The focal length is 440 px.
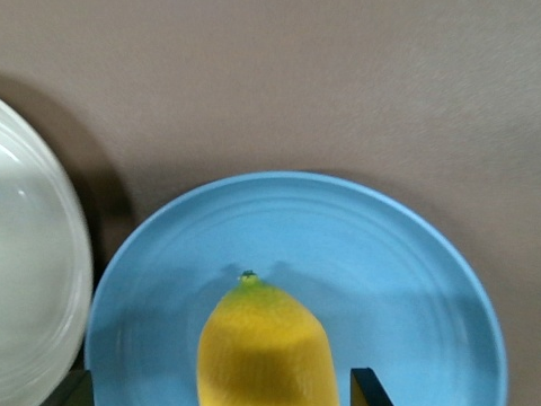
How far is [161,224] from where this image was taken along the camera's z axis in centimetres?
20.5

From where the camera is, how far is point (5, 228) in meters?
0.231

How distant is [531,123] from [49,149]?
230 millimetres

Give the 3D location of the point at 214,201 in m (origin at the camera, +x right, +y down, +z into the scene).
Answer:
(-0.027, -0.001, 0.206)

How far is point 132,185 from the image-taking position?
8.91 inches

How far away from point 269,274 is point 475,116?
0.121 m

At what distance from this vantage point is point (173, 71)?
0.216 m

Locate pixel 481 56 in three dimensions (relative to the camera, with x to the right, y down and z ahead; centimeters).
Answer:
(9.4, -6.5, 20.0)

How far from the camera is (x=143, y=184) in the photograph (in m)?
0.226

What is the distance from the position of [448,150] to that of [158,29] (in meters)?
0.151

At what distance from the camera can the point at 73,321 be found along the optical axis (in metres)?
0.220

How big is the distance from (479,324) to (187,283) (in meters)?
0.140

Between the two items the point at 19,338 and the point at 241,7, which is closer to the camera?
the point at 241,7

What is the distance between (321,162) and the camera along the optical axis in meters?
0.214

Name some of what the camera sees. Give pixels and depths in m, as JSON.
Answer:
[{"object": "blue plate", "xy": [429, 282], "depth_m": 0.205}, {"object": "lemon", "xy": [269, 384], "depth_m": 0.165}]

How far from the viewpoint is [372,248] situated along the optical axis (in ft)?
0.684

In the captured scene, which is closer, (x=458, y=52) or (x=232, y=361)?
(x=232, y=361)

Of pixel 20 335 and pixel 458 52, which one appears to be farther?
pixel 20 335
